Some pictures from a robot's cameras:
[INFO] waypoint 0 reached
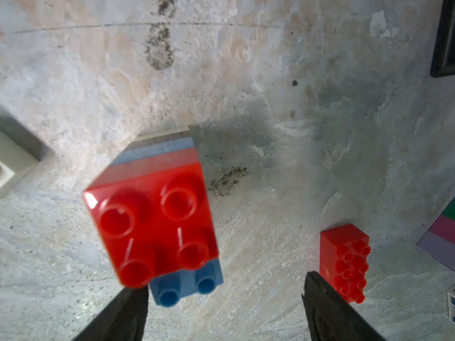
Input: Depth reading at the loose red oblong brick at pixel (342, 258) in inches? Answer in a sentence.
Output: The loose red oblong brick at pixel (342, 258) appears at a camera distance of 6.5 in.
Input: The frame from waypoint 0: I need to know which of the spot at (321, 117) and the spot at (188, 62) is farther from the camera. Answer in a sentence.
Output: Of the pair the spot at (321, 117) and the spot at (188, 62), the one farther out is the spot at (321, 117).
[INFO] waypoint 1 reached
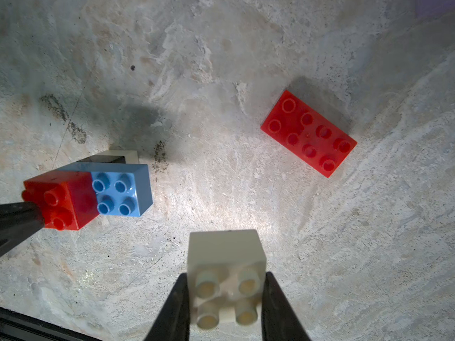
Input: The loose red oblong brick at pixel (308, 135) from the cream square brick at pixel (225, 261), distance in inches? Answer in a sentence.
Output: The distance of the loose red oblong brick at pixel (308, 135) from the cream square brick at pixel (225, 261) is about 4.2 in.
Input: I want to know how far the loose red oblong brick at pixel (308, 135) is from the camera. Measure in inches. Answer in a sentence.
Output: The scene depth at the loose red oblong brick at pixel (308, 135) is 5.9 in.
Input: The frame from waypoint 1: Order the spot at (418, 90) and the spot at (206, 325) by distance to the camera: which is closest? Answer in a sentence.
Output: Of the spot at (206, 325) and the spot at (418, 90), the one nearer the lens is the spot at (206, 325).
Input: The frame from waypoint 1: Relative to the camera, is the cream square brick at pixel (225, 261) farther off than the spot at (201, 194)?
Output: No.
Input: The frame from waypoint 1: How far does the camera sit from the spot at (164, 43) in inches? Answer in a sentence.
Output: The photo places the spot at (164, 43) at a depth of 6.5 in.
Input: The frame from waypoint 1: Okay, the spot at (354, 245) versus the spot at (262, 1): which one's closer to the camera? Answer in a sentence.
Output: Of the spot at (354, 245) and the spot at (262, 1), the one in front from the camera's view is the spot at (262, 1).
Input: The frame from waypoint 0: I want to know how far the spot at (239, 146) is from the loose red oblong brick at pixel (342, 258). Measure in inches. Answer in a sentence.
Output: The direct distance between the spot at (239, 146) and the loose red oblong brick at pixel (342, 258) works out to 4.6 in.
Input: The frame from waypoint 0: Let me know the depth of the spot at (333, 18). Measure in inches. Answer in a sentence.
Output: The depth of the spot at (333, 18) is 5.2 in.
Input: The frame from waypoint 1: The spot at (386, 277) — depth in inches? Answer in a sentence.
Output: The spot at (386, 277) has a depth from the camera of 7.6 in.
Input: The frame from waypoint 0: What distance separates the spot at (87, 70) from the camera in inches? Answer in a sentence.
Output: The depth of the spot at (87, 70) is 4.2 in.
